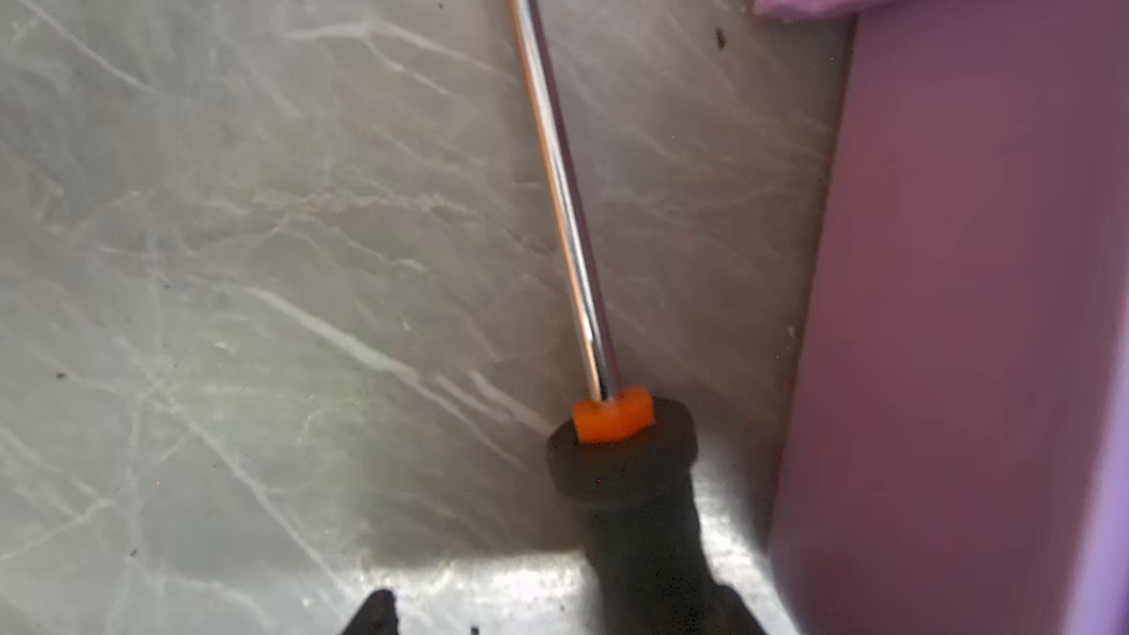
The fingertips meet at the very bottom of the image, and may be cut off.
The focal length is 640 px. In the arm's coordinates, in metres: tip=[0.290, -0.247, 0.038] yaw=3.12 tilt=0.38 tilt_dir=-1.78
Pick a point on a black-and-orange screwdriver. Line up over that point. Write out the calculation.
Black-and-orange screwdriver: pixel (622, 447)
Where the gripper would land: (536, 536)
Offset right in the picture ≈ 0.013 m
Offset up in the picture ≈ 0.023 m
Picture right, in the arm's axes = (cos(yaw), sin(yaw)) = (cos(3.12), sin(3.12)) = (-1.000, 0.022)
Picture up, in the arm's axes = (-sin(yaw), cos(yaw)) = (-0.022, -1.000)
Move = offset right × picture right + offset up × picture up = 0.013 × (-1.000, 0.022) + 0.023 × (-0.022, -1.000) = (-0.014, -0.023) m
Target = tip + move = (0.290, -0.247) + (-0.014, -0.023) = (0.276, -0.270) m
Length of the move = √((-0.014)² + (-0.023)²) = 0.027 m
Already lined up (within 0.02 m)? 0.027 ≥ 0.02, so no
